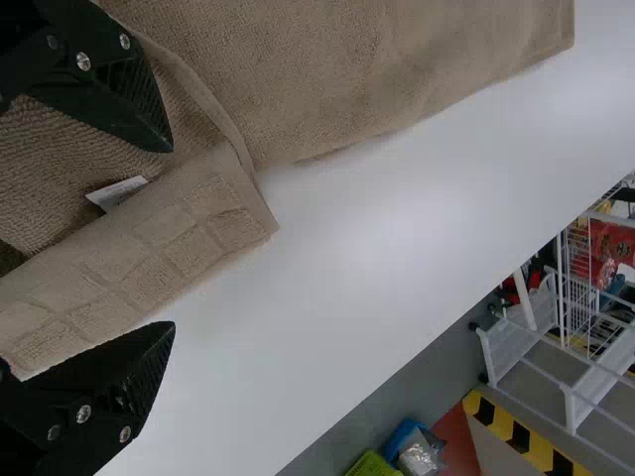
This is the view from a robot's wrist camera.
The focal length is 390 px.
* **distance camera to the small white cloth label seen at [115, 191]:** 0.205 m
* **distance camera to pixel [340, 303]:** 0.332 m
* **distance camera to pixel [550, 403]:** 1.841 m
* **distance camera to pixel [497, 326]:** 1.834 m
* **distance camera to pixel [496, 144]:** 0.380 m
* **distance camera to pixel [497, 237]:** 0.420 m
